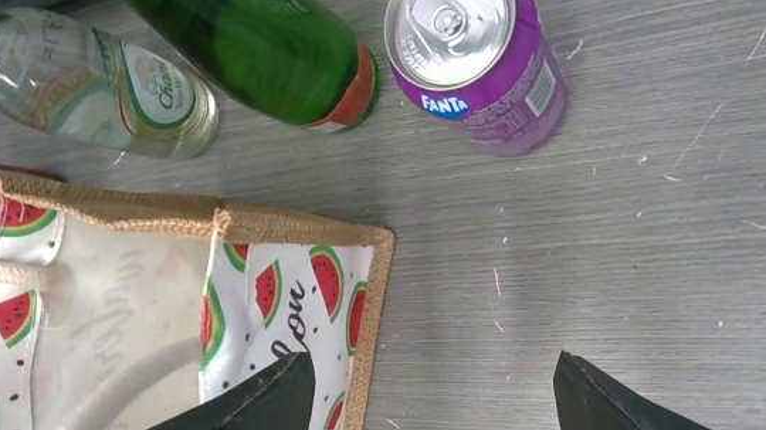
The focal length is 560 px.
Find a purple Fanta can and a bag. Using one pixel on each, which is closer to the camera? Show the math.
Purple Fanta can: at (474, 63), depth ≈ 21.5 cm
Bag: at (141, 304), depth ≈ 34.3 cm
Comparison: 21.5 < 34.3
Closer: purple Fanta can
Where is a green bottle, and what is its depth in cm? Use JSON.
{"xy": [257, 34], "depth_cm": 25.3}
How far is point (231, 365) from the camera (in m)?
0.23
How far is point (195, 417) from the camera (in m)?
0.10
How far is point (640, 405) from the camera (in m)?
0.10
